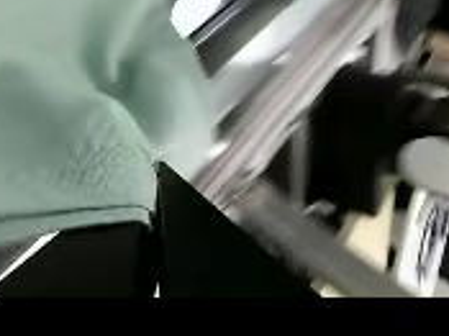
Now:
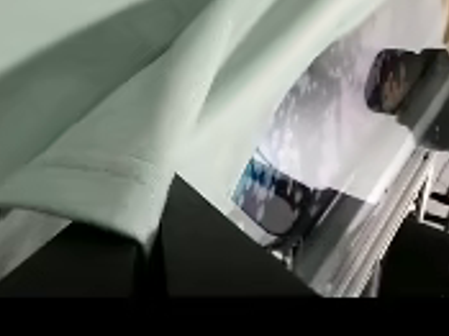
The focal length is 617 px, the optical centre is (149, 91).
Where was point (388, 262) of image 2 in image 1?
[319, 118]
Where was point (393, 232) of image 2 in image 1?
[323, 77]
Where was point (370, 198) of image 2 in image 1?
[278, 20]
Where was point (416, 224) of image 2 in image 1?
[354, 69]
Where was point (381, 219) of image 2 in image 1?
[306, 63]
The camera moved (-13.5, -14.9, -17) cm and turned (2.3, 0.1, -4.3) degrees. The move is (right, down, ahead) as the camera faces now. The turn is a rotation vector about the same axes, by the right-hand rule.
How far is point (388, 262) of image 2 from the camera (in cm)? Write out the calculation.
Same point in image 1: (319, 118)
Lens distortion: small
With the camera's turn undone = (319, 118) rotated by (-2.3, -0.1, 4.3) degrees = (315, 156)
Parallax in y = 156 − 262 = -106 px
Pixels from centre = 156 − 91 = 65 px
Depth = (focal length × move down − pixels from centre × move ahead) ÷ parallax = (617 × (-14.9) − 65 × (-17)) ÷ (-106) = (-9193.3 − (-1105)) ÷ (-106) = -8088.3 ÷ (-106) = 76.3 cm
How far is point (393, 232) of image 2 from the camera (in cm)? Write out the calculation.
Same point in image 1: (323, 77)
Lens distortion: small
With the camera's turn undone = (323, 77) rotated by (-2.3, -0.1, 4.3) degrees = (322, 115)
Parallax in y = 115 − 232 = -117 px
Pixels from centre = 115 − 91 = 24 px
Depth = (focal length × move down − pixels from centre × move ahead) ÷ parallax = (617 × (-14.9) − 24 × (-17)) ÷ (-117) = (-9193.3 − (-408)) ÷ (-117) = -8785.3 ÷ (-117) = 75.1 cm
